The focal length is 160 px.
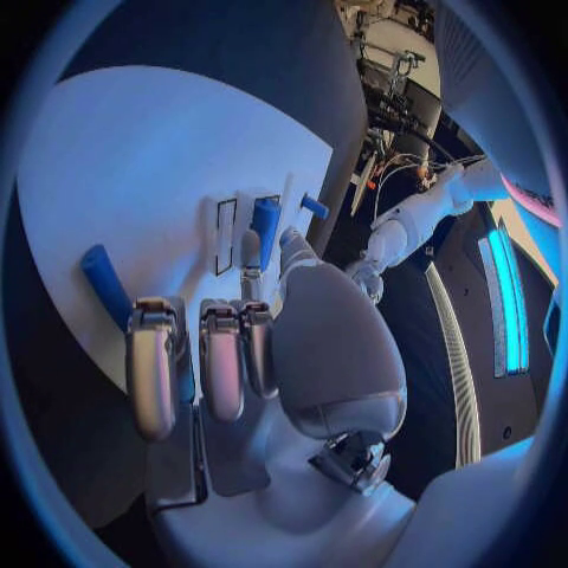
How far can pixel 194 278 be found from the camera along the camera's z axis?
0.129 metres

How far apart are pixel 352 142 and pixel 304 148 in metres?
0.322

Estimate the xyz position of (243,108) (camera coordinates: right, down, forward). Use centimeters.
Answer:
(-2.7, -10.4, 9.0)

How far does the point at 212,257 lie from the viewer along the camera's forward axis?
0.432ft

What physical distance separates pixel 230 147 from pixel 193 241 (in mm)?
64

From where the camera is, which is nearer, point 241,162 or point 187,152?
point 187,152

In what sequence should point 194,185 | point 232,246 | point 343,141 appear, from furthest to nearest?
1. point 343,141
2. point 232,246
3. point 194,185

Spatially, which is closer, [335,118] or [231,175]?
[231,175]

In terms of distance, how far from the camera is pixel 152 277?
90 mm

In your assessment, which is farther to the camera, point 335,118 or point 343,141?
point 343,141

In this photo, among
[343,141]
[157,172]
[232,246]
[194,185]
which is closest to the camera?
[157,172]

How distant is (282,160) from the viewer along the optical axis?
0.159 metres

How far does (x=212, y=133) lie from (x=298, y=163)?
0.137 m

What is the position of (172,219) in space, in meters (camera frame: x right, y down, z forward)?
(-0.071, -0.033, 0.088)

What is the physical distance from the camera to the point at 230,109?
83 mm

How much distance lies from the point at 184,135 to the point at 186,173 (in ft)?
0.064

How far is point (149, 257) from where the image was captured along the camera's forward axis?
0.274 ft

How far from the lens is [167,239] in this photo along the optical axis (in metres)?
0.091

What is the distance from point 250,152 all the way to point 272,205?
1.71 inches

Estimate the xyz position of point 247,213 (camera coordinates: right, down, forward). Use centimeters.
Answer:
(-2.8, -4.8, 13.2)

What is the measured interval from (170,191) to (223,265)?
0.236 ft

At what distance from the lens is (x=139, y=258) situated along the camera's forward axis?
0.251 feet

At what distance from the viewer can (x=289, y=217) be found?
0.767ft
